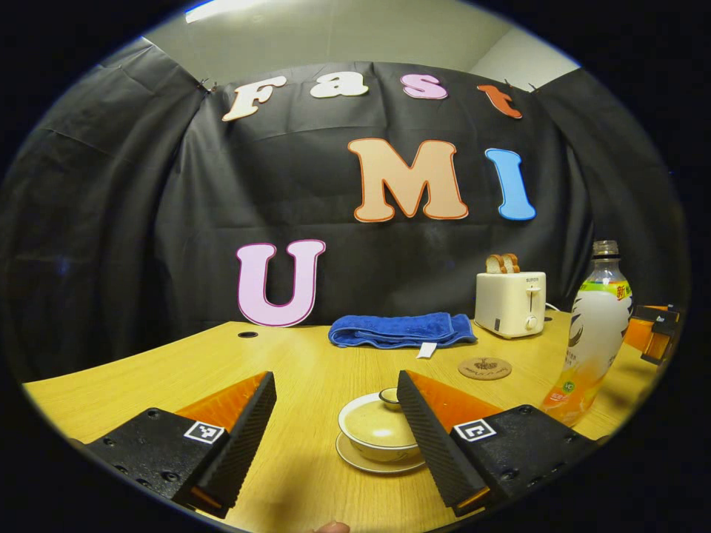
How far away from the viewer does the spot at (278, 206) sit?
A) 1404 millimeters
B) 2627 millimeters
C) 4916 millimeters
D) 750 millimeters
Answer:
D
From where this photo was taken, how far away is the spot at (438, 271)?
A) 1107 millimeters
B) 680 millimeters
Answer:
B
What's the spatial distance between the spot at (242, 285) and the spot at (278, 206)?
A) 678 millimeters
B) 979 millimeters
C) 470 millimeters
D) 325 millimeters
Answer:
D
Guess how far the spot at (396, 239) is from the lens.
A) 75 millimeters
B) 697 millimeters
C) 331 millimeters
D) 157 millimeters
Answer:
B
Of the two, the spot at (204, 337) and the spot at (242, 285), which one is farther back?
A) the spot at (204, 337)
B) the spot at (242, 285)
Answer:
B
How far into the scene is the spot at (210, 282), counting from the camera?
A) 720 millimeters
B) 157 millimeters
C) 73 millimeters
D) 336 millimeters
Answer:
A
